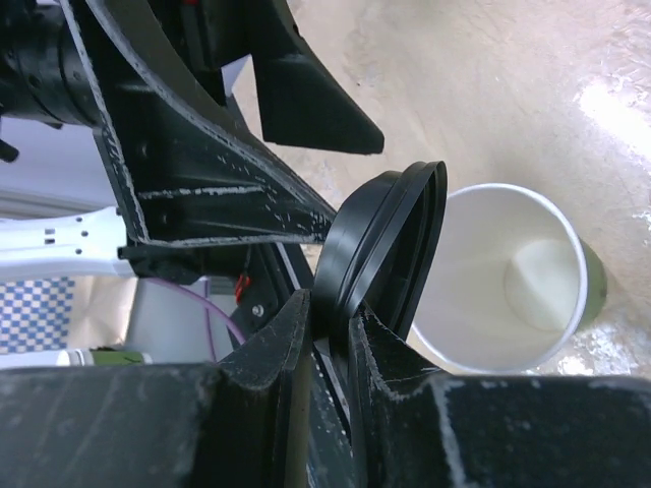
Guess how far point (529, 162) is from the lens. Somewhere near 281 mm.
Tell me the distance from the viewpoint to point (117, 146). Depth: 141 mm.
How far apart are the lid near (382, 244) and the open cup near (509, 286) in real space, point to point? Estimated: 200 mm.
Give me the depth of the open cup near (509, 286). 282 mm.
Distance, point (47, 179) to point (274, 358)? I'd say 741 mm.
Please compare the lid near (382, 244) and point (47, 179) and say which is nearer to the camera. The lid near (382, 244), it seems.
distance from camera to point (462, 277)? 285 mm, roughly.
